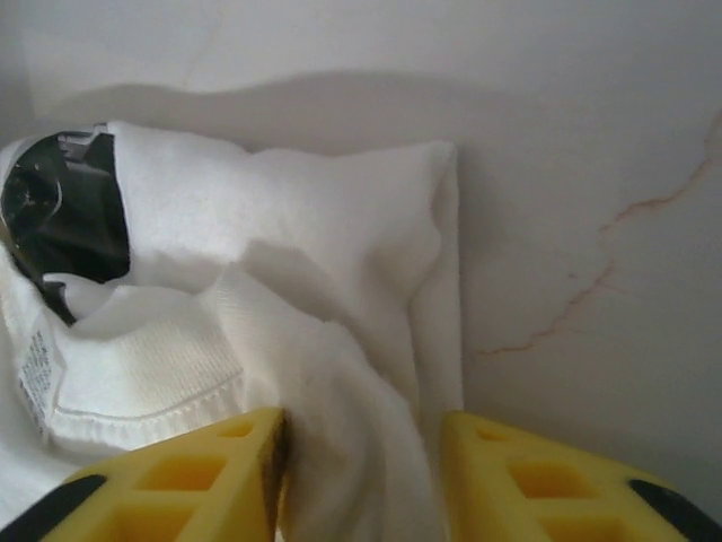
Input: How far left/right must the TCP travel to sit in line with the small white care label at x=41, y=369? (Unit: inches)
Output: Left 4 inches.
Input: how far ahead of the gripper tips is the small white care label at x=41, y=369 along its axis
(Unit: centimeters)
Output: 3 centimeters.
